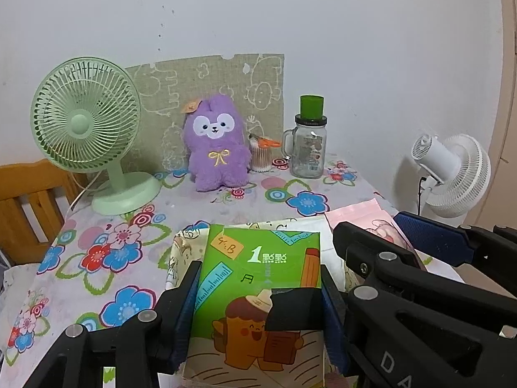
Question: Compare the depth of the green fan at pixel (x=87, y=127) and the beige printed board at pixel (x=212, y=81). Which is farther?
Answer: The beige printed board, it's more distant.

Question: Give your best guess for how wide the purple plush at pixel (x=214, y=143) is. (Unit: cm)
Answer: I'd estimate 13.3 centimetres.

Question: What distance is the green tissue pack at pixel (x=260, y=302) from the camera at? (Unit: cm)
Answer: Depth: 9.3 centimetres.

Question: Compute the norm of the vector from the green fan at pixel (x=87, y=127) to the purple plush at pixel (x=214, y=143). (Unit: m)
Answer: I get 0.269 metres.

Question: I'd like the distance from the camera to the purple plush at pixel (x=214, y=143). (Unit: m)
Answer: That's 0.536 metres.

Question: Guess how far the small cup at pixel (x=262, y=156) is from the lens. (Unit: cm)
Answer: Its depth is about 61.5 centimetres.

